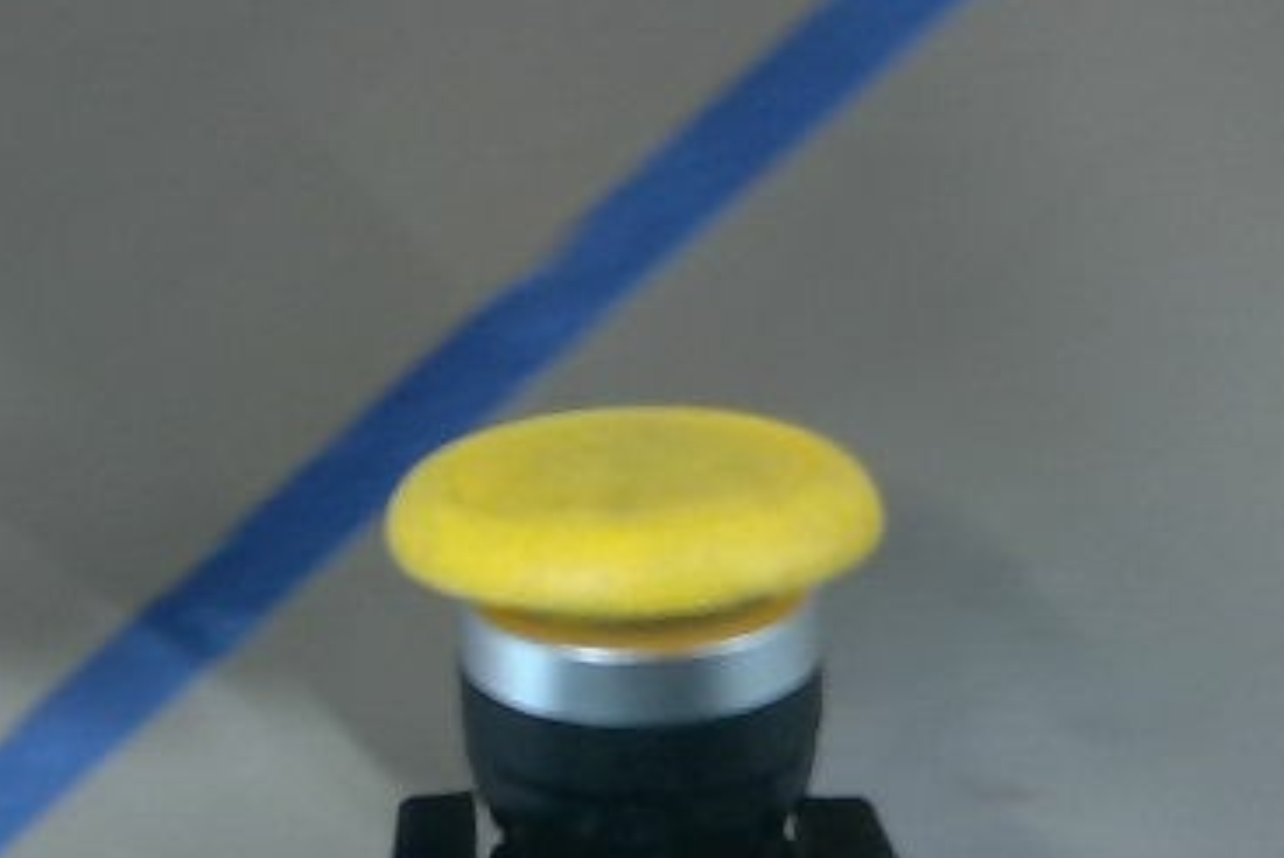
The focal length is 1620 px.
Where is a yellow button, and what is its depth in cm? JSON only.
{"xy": [610, 516], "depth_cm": 12.4}
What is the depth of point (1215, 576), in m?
0.19
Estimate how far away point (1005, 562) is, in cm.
18.5
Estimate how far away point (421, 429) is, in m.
0.17
